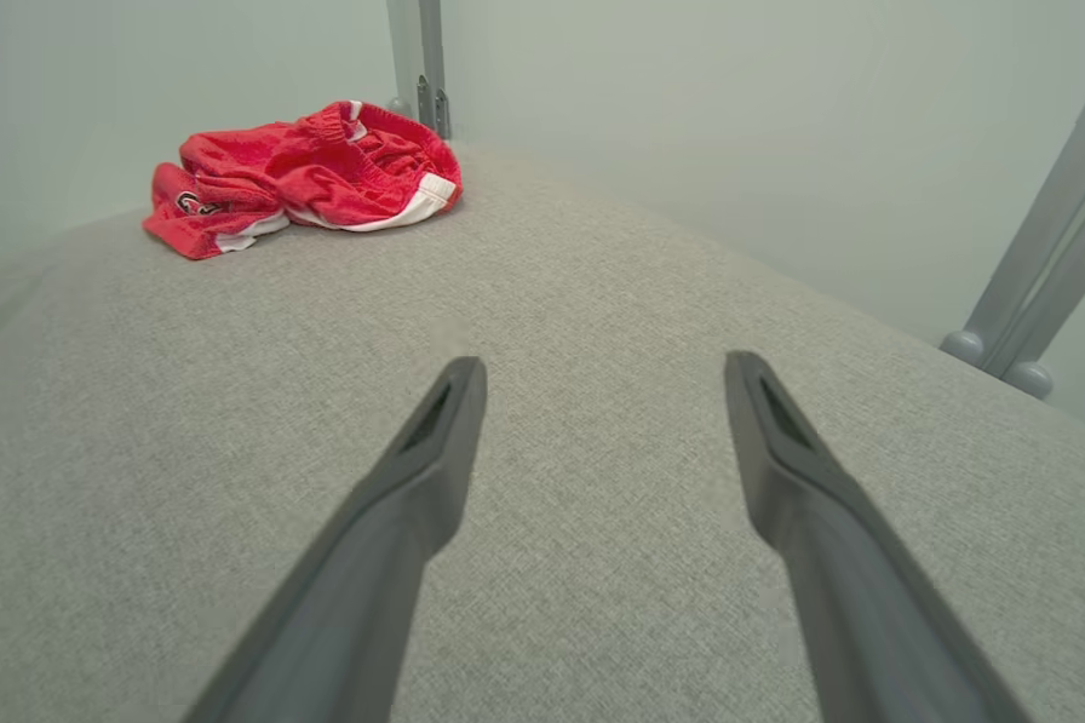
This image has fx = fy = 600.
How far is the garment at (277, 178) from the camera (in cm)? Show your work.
True size: about 22.5 cm
Opposite edges: (153, 199), (449, 150)
Size in the image = sqrt((449 - 153)^2 + (199 - 150)^2) = 300 px
Depth = focal length * true size / size in the image = 600 * 22.5 / 300 = 45.0 cm
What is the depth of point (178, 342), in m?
0.323
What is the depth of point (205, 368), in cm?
30.8
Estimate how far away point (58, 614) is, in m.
0.216
